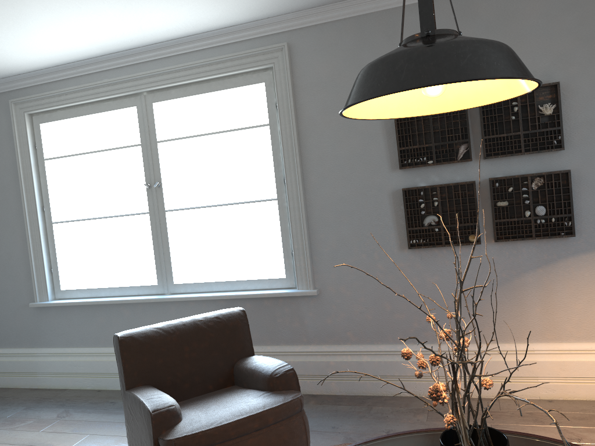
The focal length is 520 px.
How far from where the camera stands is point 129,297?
4302mm

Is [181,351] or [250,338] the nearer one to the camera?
[181,351]

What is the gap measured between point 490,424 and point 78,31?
366 cm

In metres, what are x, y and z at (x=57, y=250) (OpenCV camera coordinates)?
(-2.12, 0.27, 4.55)

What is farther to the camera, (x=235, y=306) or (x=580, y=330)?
(x=235, y=306)

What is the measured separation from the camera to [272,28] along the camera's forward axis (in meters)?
3.70

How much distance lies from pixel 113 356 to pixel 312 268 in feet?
6.37

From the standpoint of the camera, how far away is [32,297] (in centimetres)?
461

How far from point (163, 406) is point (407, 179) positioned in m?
2.10

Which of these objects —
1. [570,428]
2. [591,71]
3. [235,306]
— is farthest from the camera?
[235,306]

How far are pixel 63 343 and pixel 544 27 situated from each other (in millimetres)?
4467

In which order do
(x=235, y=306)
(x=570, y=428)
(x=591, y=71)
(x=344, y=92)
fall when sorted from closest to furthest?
(x=570, y=428) → (x=591, y=71) → (x=344, y=92) → (x=235, y=306)

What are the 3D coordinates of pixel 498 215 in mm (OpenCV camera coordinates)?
(1299, -25, 3334)

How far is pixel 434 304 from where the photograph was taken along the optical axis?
3.52 metres

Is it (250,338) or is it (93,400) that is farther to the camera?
(93,400)

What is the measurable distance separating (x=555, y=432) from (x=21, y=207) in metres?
4.43

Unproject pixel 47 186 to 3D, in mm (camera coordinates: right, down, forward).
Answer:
(-2186, -294, 4513)

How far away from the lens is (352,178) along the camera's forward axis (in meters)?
3.63

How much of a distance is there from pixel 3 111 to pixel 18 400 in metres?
2.51

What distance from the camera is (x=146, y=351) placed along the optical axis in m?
2.90

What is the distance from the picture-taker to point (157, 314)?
4216 mm

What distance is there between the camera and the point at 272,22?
3.67 metres

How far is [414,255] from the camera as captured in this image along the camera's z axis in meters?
3.53
